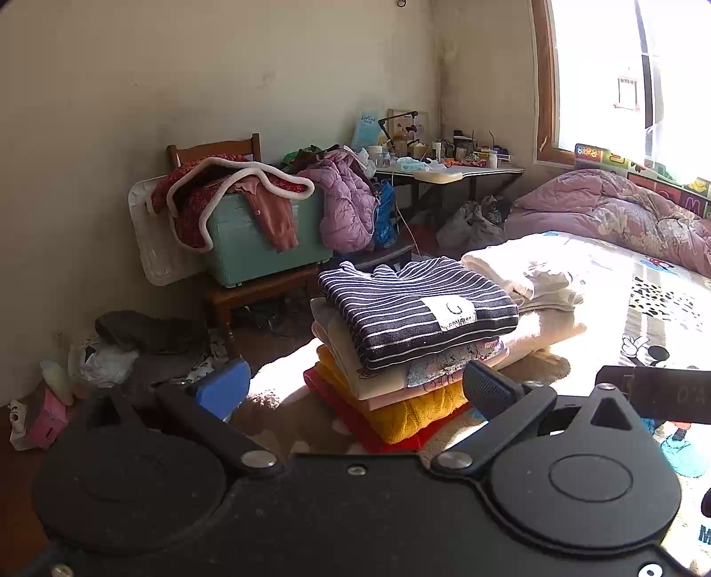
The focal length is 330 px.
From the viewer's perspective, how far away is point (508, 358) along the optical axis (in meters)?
0.43

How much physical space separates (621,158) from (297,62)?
1.73m

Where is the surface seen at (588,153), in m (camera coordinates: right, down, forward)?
(1.263, -0.722, 1.378)

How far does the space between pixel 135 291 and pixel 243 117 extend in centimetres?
86.7

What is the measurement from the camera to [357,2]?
134.6cm

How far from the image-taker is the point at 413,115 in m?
1.63

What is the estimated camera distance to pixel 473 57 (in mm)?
1700

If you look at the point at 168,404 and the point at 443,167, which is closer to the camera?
the point at 168,404

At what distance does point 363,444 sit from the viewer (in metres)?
0.38

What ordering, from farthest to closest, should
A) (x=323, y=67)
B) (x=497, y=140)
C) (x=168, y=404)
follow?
(x=497, y=140)
(x=323, y=67)
(x=168, y=404)

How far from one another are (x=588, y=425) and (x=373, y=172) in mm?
1364

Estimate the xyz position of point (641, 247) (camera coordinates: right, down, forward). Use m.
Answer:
(1.238, -0.166, 1.042)

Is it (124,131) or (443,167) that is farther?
(443,167)

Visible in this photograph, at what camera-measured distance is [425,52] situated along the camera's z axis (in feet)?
5.81

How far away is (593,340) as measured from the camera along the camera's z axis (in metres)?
0.54

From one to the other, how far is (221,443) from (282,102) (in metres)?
1.57

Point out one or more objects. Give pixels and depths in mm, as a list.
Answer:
- chair (243, 295): 987 mm
- floor clutter (88, 355): 869 mm

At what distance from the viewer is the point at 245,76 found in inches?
46.08
